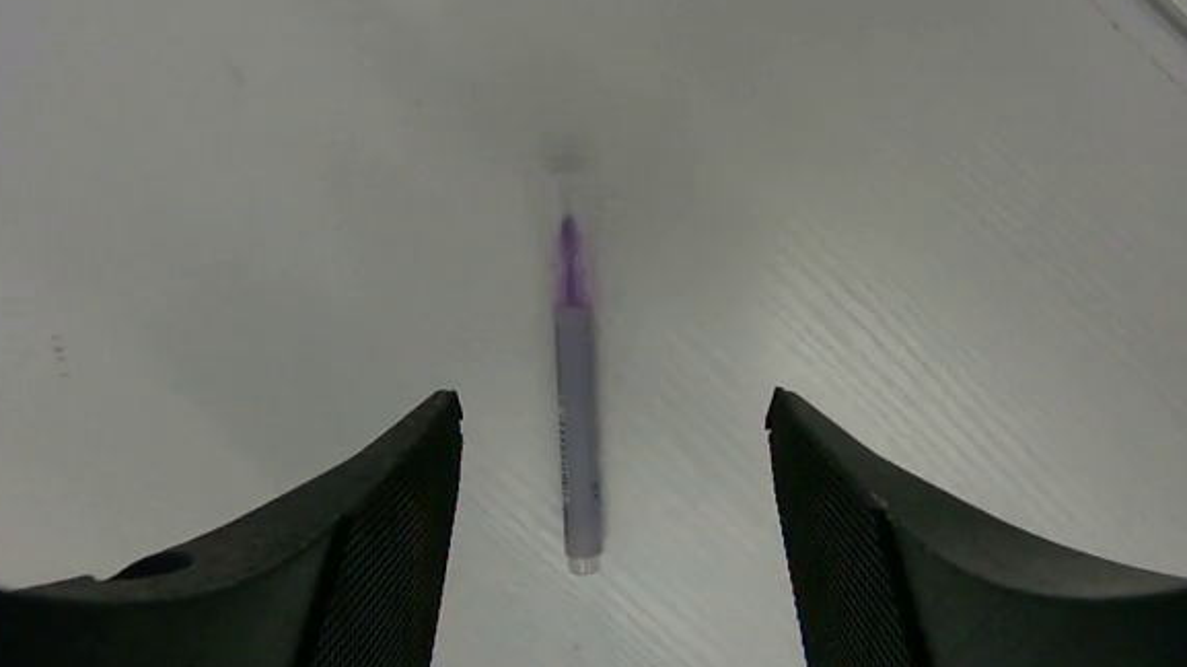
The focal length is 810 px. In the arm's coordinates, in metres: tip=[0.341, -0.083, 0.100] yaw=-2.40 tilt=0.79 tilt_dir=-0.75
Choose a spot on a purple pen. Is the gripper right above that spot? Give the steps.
Purple pen: pixel (574, 322)
Going straight down, the gripper lands at: (641, 344)
Error right in the image ~ -0.019 m
Error up in the image ~ 0.007 m
Image right, in the arm's axes = (cos(yaw), sin(yaw)) = (cos(-2.40), sin(-2.40)) = (-0.737, -0.675)
Image up, in the arm's axes = (-sin(yaw), cos(yaw)) = (0.675, -0.737)
Move = error right * image right + error up * image up = -0.019 * (-0.737, -0.675) + 0.007 * (0.675, -0.737) = (0.019, 0.008) m
Target = tip + move = (0.341, -0.083) + (0.019, 0.008) = (0.360, -0.075) m
Distance to move = sqrt(0.019**2 + 0.008**2) = 0.021 m
Lined up (within 0.02 m)? 0.021 >= 0.02, so no
